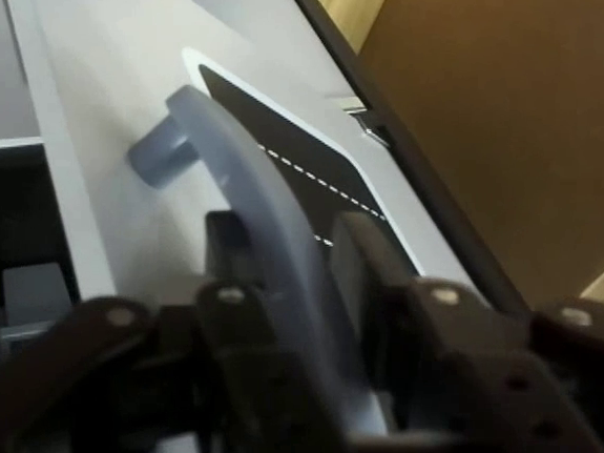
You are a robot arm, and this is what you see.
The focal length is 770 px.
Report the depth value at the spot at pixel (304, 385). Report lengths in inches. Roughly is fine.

roughly 4 inches

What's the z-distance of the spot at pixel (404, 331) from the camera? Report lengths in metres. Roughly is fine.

roughly 0.13 metres

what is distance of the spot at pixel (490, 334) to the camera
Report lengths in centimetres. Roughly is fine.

roughly 13 centimetres

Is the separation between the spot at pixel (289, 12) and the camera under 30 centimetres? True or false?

false

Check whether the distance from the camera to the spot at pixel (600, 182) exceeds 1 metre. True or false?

false

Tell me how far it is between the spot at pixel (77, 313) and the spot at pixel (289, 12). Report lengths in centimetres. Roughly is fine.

roughly 42 centimetres

